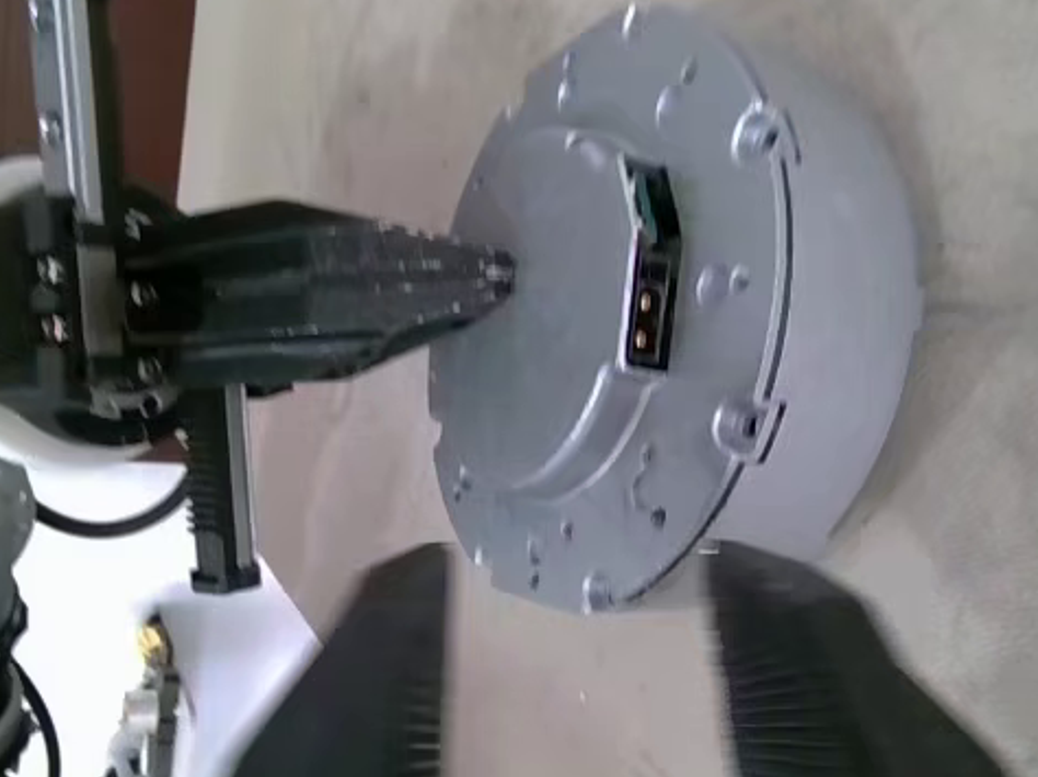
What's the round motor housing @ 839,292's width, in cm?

6.0

